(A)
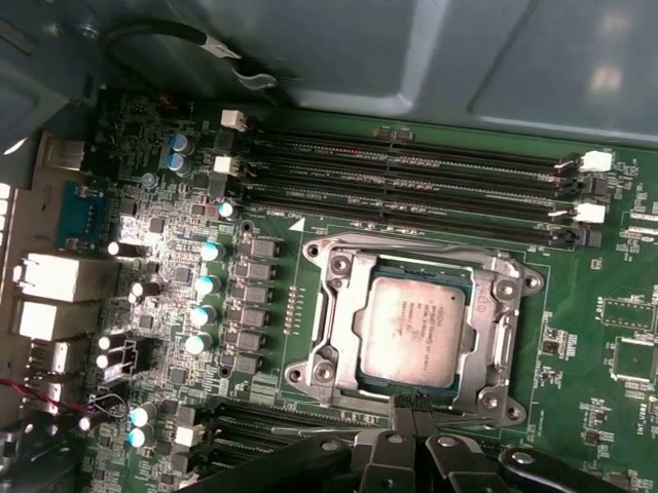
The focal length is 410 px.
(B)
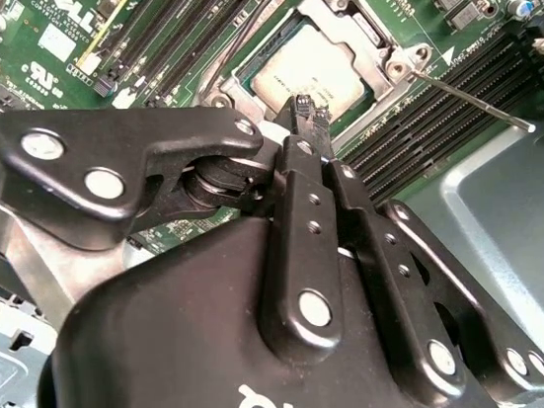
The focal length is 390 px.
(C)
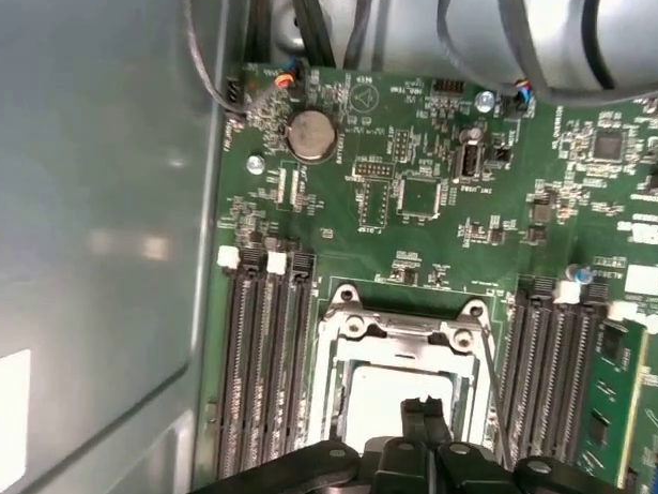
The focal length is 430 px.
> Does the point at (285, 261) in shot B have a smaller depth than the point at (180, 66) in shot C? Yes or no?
yes
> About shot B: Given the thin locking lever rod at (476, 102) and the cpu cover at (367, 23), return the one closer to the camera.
thin locking lever rod
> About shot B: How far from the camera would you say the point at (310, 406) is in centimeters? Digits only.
6.4
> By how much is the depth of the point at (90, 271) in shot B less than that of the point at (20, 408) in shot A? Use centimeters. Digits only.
10.1
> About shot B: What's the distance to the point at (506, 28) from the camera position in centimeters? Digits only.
17.1
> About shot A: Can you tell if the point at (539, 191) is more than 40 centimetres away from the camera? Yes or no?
no
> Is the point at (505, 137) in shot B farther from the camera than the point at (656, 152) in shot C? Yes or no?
yes
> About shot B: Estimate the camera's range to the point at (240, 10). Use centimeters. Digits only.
16.9
